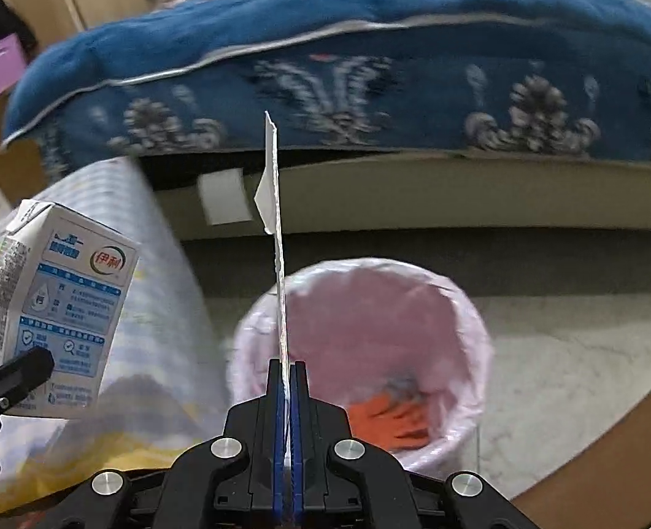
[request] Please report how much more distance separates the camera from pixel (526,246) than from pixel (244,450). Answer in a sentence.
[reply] My estimate is 0.724 m.
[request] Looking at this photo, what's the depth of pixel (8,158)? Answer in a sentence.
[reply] The camera is 1.173 m from pixel (8,158).
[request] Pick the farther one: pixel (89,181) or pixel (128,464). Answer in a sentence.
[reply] Pixel (89,181), it's more distant.
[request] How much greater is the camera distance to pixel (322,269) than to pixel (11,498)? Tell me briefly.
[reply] 0.308 m farther.
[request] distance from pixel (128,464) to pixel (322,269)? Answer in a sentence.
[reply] That's roughly 0.320 m.
